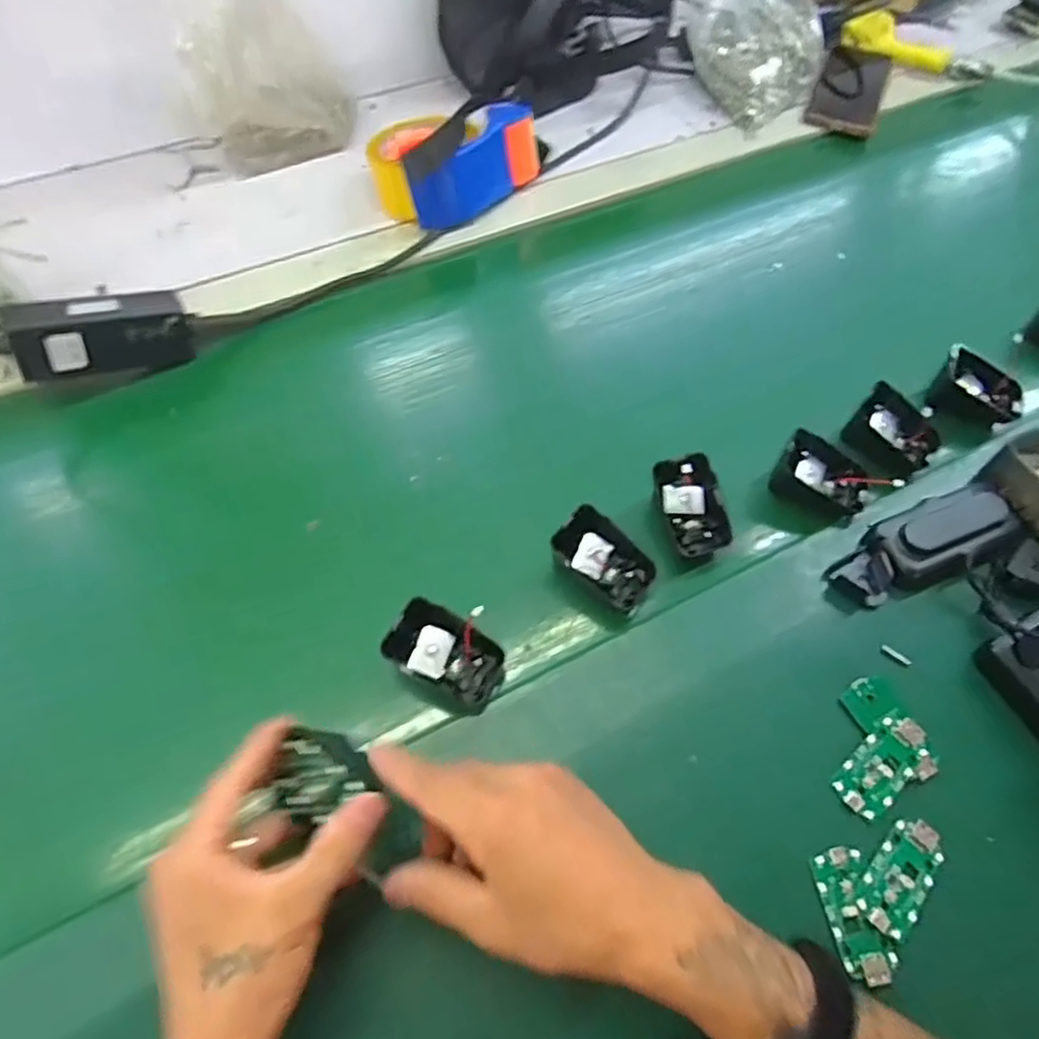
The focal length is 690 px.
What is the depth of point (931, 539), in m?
0.459
